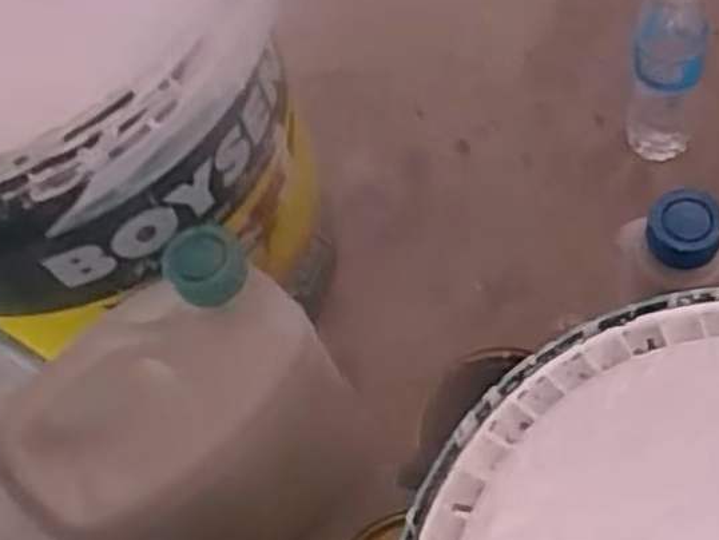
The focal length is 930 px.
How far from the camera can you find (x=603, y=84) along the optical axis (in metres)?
0.847

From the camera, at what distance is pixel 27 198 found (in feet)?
1.566

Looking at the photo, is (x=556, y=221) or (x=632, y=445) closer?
(x=632, y=445)

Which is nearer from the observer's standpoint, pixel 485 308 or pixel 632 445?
pixel 632 445

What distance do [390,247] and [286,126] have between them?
0.191 m

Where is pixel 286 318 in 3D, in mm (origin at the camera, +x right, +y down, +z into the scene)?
(-39, 28, 548)

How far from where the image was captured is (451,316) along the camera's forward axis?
738 mm

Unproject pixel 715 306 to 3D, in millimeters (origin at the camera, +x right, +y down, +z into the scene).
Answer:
(165, 16, 411)

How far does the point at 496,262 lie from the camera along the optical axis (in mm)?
763

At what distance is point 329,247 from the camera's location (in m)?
0.761

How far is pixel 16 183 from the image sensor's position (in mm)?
472

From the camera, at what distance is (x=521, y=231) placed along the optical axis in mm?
779

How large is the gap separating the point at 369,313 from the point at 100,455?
275mm

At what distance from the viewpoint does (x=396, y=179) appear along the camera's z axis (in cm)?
83.5

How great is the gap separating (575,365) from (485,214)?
1.291 feet

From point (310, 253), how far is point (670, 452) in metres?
0.393

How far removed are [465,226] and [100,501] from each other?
1.258 feet

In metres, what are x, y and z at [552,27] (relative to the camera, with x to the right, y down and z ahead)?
(0.192, -0.239, 0.919)

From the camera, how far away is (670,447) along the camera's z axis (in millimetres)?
380

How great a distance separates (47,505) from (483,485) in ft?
0.806
